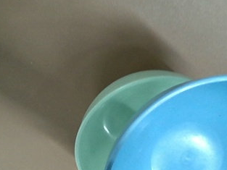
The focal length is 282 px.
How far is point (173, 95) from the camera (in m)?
0.137
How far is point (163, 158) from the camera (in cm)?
19.3
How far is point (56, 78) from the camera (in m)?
0.252
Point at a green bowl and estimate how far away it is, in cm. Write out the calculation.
Location: (104, 125)
Edges: (76, 162), (158, 70)
Apparent size = sqrt((158 - 76)^2 + (162 - 70)^2) = 123 px
Physical size ≈ 10.1 cm
Depth = focal length * physical size / apparent size = 282 * 10.1 / 123 = 23.2 cm
